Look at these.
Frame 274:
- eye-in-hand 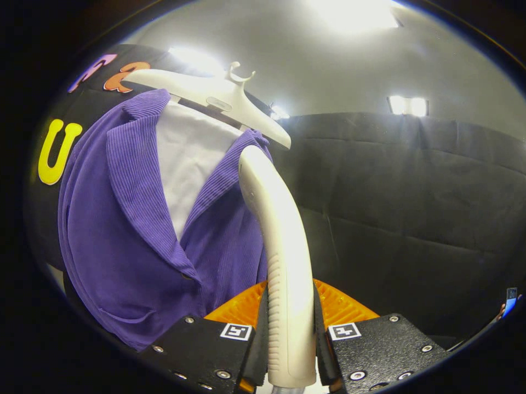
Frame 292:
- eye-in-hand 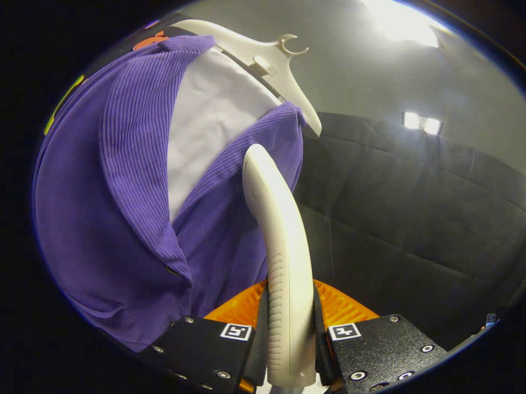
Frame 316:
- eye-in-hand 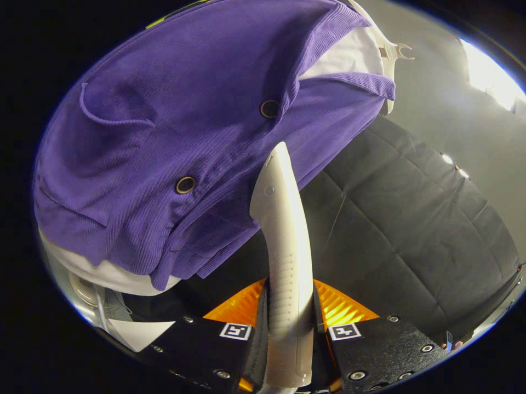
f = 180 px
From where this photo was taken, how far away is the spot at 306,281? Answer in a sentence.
It's about 9.8 cm away.
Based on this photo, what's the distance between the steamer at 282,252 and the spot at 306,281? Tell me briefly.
Close to 2.7 cm.
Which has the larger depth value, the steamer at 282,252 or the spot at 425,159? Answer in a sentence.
The spot at 425,159 sits farther back.
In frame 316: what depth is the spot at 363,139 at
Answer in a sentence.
It's 74.8 cm away.
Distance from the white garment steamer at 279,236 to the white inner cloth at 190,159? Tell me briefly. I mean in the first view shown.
About 18.7 cm apart.
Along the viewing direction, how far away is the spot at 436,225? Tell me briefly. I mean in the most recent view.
43.2 cm.
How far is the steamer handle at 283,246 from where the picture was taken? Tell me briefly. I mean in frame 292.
Maybe 11.3 cm.
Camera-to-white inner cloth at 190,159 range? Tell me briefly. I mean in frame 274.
Maybe 23.5 cm.
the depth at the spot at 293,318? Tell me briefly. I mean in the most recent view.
Roughly 7.9 cm from the viewpoint.
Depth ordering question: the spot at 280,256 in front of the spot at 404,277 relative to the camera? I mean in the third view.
Yes.
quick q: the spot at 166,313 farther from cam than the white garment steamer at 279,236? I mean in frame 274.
Yes.
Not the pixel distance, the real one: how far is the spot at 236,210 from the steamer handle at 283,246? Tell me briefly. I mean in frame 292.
About 9.7 cm.
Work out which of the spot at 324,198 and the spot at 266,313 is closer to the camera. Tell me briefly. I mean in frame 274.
The spot at 266,313, it seems.
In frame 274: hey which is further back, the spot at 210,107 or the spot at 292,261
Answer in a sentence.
The spot at 210,107 is the more distant one.
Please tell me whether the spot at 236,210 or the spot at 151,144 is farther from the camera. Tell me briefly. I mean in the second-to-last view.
Looks like the spot at 236,210.
